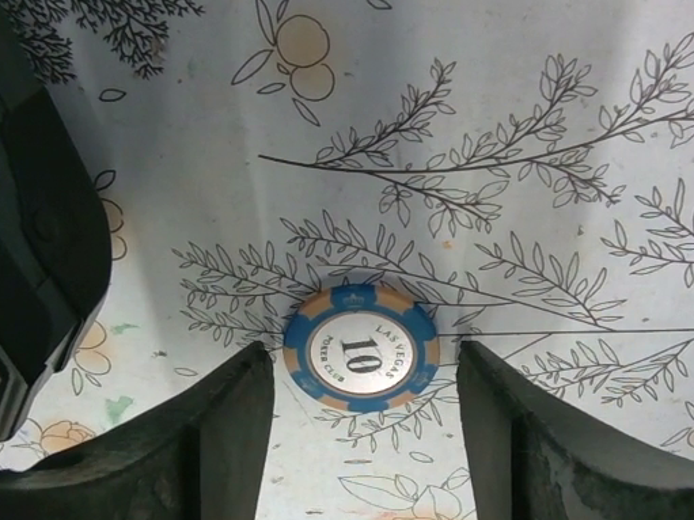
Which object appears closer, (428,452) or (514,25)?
(514,25)

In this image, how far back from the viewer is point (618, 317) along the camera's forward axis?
14.1 cm

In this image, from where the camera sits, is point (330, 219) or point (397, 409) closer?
point (330, 219)

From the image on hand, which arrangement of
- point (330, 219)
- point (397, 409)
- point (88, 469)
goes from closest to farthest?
point (88, 469)
point (330, 219)
point (397, 409)

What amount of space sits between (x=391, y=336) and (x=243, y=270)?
3.9 cm

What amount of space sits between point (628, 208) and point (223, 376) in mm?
93

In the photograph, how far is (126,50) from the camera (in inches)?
4.65

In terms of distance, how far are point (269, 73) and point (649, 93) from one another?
0.075m

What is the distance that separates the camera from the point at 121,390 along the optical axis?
0.539 feet

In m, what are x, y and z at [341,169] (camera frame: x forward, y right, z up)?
(0.127, -0.001, 0.019)

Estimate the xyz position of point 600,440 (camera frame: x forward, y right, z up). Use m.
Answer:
(0.081, 0.036, -0.026)

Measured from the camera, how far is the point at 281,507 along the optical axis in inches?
7.30

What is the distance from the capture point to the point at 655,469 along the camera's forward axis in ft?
0.218

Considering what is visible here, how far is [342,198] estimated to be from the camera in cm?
13.1

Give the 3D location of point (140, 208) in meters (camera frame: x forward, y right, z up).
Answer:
(0.135, -0.047, 0.012)

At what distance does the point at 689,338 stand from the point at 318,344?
0.093 meters

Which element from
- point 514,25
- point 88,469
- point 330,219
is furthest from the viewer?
point 330,219

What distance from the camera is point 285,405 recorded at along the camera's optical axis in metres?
0.163

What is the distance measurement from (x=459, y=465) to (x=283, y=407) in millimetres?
55

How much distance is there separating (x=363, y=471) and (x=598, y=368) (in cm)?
7.5

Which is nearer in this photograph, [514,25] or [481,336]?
[514,25]

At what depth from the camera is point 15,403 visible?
0.095 meters

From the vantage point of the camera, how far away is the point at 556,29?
0.110 metres
